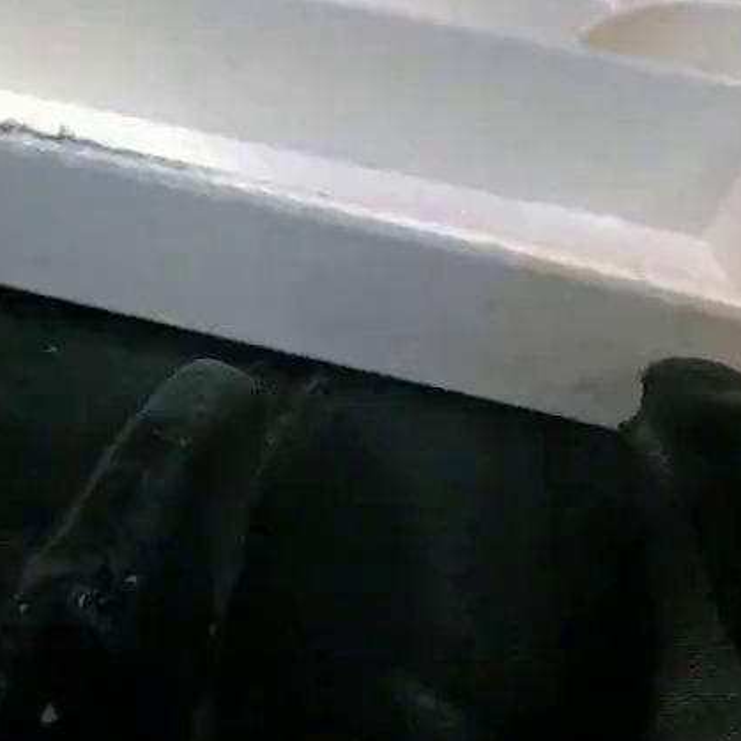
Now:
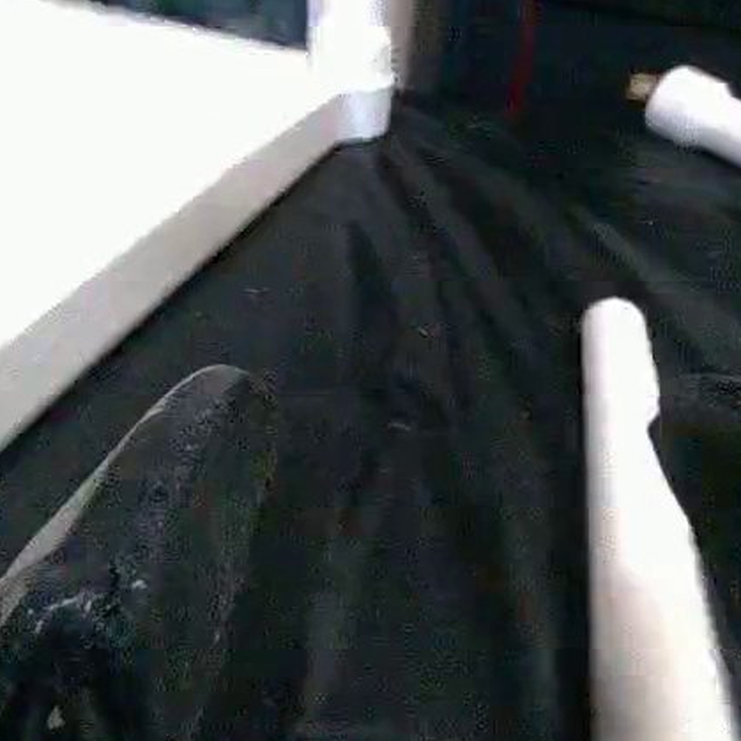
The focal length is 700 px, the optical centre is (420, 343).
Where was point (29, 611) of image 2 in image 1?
on the gripper
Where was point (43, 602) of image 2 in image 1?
on the gripper
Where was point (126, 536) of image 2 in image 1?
on the gripper
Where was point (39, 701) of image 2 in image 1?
on the gripper
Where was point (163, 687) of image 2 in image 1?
on the gripper
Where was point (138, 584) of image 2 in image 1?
on the gripper
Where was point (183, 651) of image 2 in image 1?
on the gripper
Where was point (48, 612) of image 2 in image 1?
on the gripper
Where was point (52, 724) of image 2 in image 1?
on the gripper
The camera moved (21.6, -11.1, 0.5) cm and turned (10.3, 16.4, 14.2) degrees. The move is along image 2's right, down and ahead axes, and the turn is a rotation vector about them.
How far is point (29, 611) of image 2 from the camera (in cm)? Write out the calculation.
Match in image 1: it moves with the camera, so can't triangulate
Depth ≈ 5.7 cm
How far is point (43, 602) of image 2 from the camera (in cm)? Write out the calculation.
Match in image 1: it moves with the camera, so can't triangulate
Depth ≈ 5.8 cm
